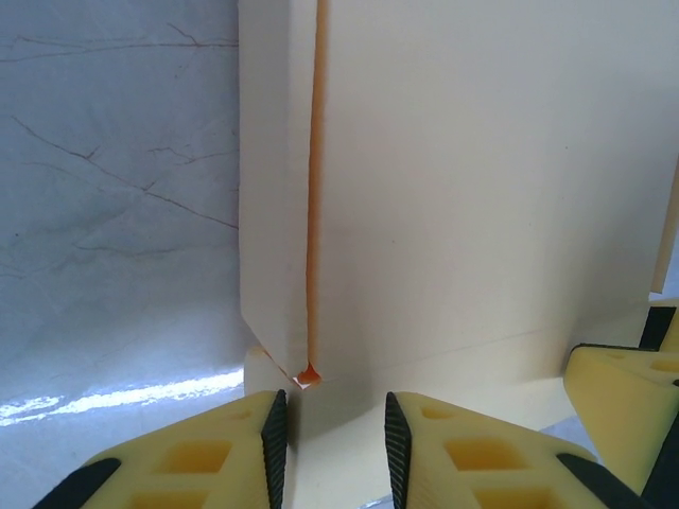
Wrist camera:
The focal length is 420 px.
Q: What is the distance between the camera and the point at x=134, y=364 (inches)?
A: 4.5 inches
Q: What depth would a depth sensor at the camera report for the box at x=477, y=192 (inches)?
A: 4.0 inches
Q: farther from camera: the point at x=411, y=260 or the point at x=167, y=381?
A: The point at x=167, y=381
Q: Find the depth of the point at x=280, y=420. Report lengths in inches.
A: 3.2 inches
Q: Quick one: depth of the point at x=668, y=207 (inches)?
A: 5.8 inches
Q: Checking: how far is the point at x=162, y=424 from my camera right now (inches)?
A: 4.8 inches
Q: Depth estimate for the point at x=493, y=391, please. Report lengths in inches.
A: 4.9 inches
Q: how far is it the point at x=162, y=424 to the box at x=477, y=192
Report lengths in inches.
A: 4.3 inches
